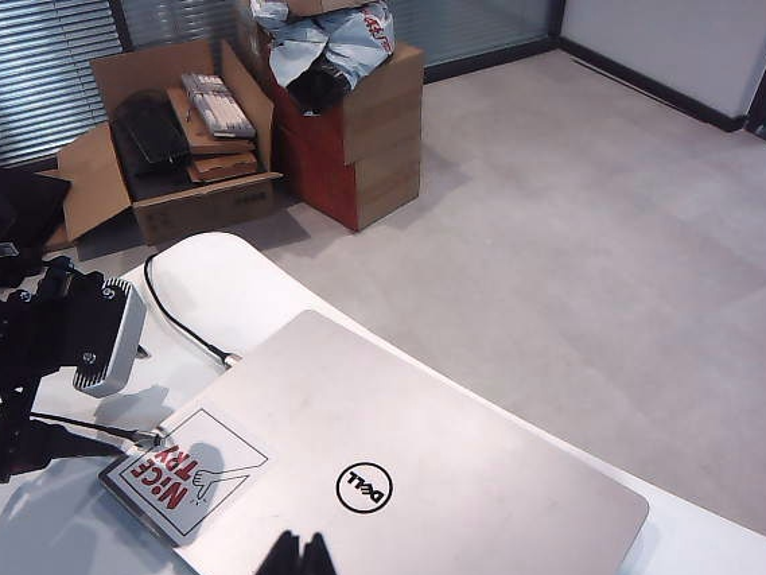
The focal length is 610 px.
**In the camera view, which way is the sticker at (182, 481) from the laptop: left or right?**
Left.

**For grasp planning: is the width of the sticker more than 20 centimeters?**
No.

